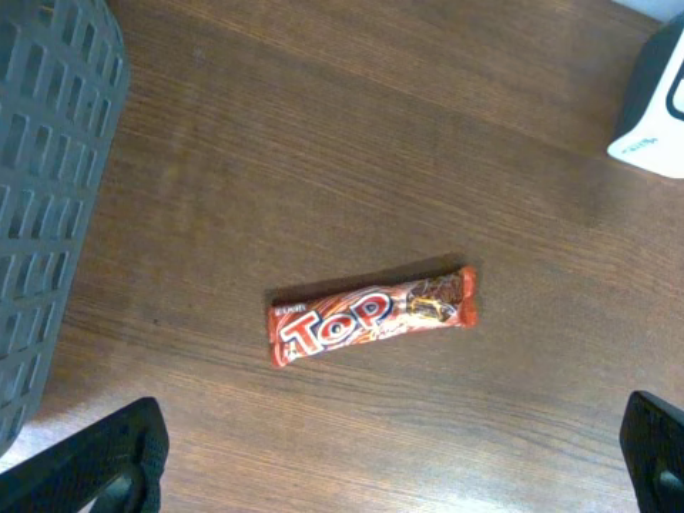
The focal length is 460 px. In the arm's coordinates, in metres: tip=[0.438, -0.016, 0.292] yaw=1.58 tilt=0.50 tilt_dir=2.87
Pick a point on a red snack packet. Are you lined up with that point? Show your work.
Red snack packet: pixel (356, 318)
Where the gripper would land: (343, 307)
Offset right in the picture ≈ 0.012 m
Offset up in the picture ≈ -0.009 m
Picture right, in the arm's axes = (cos(yaw), sin(yaw)) = (cos(1.58), sin(1.58)) = (-0.009, 1.000)
Picture up, in the arm's axes = (-sin(yaw), cos(yaw)) = (-1.000, -0.009)
Move = offset right × picture right + offset up × picture up = 0.012 × (-0.009, 1.000) + (-0.009) × (-1.000, -0.009) = (0.009, 0.012) m
Target = tip + move = (0.438, -0.016) + (0.009, 0.012) = (0.447, -0.004) m
Distance to move = √(0.009² + 0.012²) = 0.015 m
Lined up (within 0.02 m)? 0.015 < 0.02, so yes
